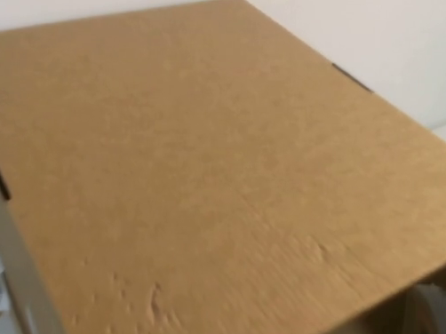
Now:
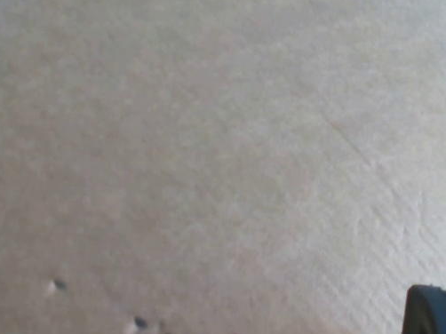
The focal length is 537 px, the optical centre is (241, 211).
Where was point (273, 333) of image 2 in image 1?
[188, 277]
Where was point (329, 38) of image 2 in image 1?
[258, 153]
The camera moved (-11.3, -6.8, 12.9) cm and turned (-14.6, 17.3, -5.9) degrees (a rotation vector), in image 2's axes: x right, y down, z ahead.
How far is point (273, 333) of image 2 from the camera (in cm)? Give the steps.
Same point in image 1: (188, 277)
Lens distortion: small
Without the rotation = (188, 277) rotated by (14.6, -17.3, 5.9) degrees = (13, 123)
Parallax in x = 13 - 273 = -260 px
Pixels from centre = 13 - 241 = -228 px
Depth = (focal length · move right - pixels from centre · move ahead) / parallax = (537 · (-11.3) - (-228) · 12.9) / (-260) = (-6068.1 - (-2941.2)) / (-260) = -3126.9 / (-260) = 12.0 cm
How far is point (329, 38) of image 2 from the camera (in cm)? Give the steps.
Same point in image 1: (258, 153)
Lens distortion: small
Without the rotation = (258, 153) rotated by (14.6, -17.3, 5.9) degrees = (102, -5)
Parallax in x = 102 - 329 = -227 px
Pixels from centre = 102 - 241 = -139 px
Depth = (focal length · move right - pixels from centre · move ahead) / parallax = (537 · (-11.3) - (-139) · 12.9) / (-227) = (-6068.1 - (-1793.1)) / (-227) = -4275 / (-227) = 18.8 cm
